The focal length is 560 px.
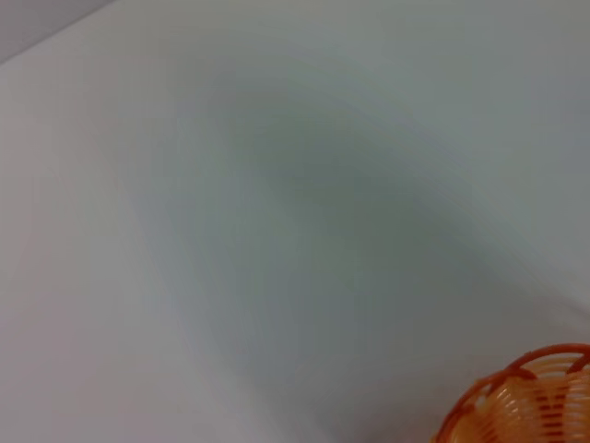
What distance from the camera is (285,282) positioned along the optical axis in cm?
24.7

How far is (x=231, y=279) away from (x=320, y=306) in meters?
0.040

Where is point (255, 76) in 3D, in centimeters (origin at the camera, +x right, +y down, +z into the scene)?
(-1.8, -8.0, 30.3)

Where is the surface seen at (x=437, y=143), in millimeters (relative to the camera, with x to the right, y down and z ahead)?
(78, -42, 294)

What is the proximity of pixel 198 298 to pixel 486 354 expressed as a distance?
0.125 meters

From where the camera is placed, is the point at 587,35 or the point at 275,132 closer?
the point at 275,132

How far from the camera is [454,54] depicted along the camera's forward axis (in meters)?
0.327

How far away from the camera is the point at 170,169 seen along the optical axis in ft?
0.884

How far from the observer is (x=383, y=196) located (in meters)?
0.275

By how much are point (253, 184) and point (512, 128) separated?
0.475 ft

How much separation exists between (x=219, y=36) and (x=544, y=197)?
7.57 inches

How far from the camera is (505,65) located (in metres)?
0.327

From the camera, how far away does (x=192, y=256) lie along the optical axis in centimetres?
24.9

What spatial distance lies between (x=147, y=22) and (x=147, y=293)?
160 mm

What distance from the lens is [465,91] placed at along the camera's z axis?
31.4cm

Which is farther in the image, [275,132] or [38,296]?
[275,132]

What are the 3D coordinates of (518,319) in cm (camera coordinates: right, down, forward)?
(10.2, 4.2, 25.1)

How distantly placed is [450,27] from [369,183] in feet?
0.416

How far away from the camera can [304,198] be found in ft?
0.883

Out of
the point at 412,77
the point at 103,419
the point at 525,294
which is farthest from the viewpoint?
the point at 412,77

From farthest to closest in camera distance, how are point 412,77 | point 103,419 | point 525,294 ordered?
point 412,77 > point 525,294 > point 103,419

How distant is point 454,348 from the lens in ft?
0.791
